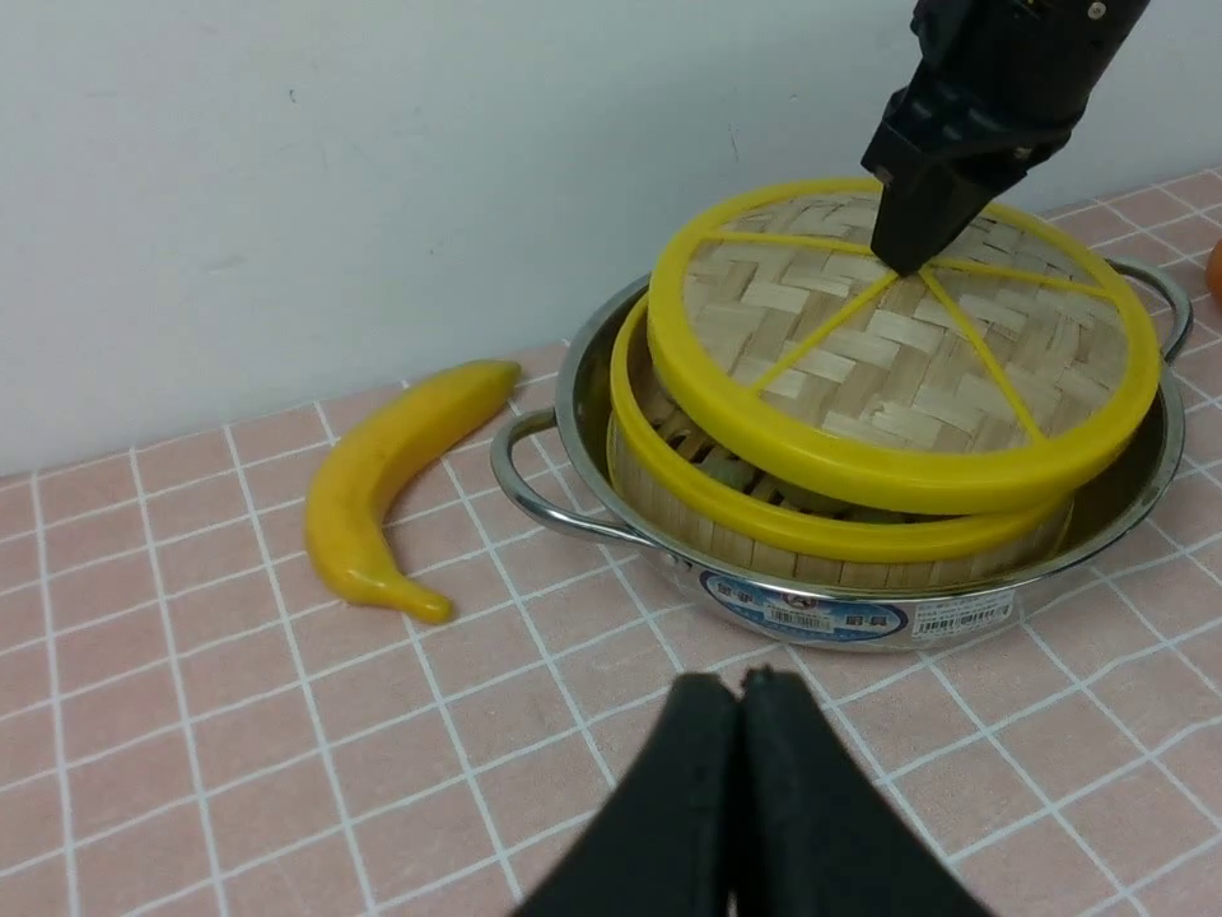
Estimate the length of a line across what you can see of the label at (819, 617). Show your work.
Physical span ~ 7.3 cm
Edges: (713, 597), (897, 632)
Span in the image = sqrt((897 - 713)**2 + (632 - 597)**2) = 187 px
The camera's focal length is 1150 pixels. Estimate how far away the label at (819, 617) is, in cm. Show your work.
Depth = focal length * physical span / span in the image = 1150 * 7.3 / 187 = 44.9 cm
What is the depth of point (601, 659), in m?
0.486
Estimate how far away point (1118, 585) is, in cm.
51.5
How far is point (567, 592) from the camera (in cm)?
51.5
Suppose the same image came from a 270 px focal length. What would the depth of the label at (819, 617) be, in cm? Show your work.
Depth = focal length * physical span / span in the image = 270 * 7.3 / 187 = 10.5 cm
